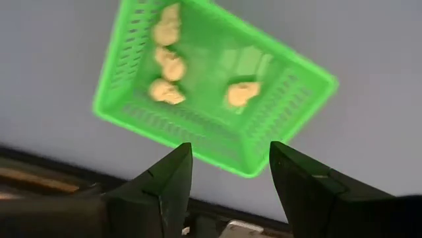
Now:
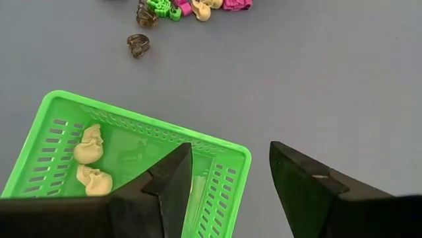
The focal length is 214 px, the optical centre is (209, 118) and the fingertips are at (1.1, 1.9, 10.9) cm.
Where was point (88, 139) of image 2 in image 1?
[167, 20]
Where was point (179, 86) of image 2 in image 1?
out of view
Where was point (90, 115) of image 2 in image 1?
out of view
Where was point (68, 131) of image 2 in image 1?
[148, 10]
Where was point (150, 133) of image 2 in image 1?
[232, 28]
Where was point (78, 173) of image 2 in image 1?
[156, 54]
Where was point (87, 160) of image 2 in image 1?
[165, 42]
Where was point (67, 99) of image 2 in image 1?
out of view
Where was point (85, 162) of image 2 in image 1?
[163, 44]
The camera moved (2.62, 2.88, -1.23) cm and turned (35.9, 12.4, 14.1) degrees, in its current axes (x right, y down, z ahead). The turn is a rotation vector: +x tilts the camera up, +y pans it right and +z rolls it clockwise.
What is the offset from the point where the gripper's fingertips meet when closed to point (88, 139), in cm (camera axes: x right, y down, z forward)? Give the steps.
Same point in image 1: (167, 20)
Lens distortion: small
With the camera's turn undone = (167, 20) rotated by (-35.9, -12.4, -14.1) degrees = (113, 177)
Parallax in y = 177 − 139 = 38 px
Pixels from centre = 177 − 118 = 59 px
Depth = (focal length × move down − pixels from centre × move ahead) ÷ parallax = (214 × 2.88 − 59 × (-1.23)) ÷ 38 = (616.32 − (-72.57)) ÷ 38 = 688.89 ÷ 38 = 18.1 cm
Right of the camera ≈ -10.4 cm
Down from the camera ≈ 1.8 cm
From the fingertips = (right, down, depth) − fingertips = (-10.4, 1.8, 18.1) − (1.1, 1.9, 10.9) = (-11.5, -0.1, 7.2) cm
Between the fingers? no
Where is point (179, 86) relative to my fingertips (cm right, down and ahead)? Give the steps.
Same point in image 1: out of view, so can't triangulate
Estimated depth ≈ 21.7 cm
Right of the camera = (x − centre x) × depth ÷ focal length = (179 − 209) × 21.7 ÷ 214 = -3.0 cm
Down from the camera = (y − centre y) × depth ÷ focal length = (86 − 118) × 21.7 ÷ 214 = -3.2 cm
From the fingertips = (right, down, depth) − fingertips = (-3.0, -3.2, 21.7) − (1.1, 1.9, 10.9) = (-4.1, -5.1, 10.8) cm
Between the fingers? no
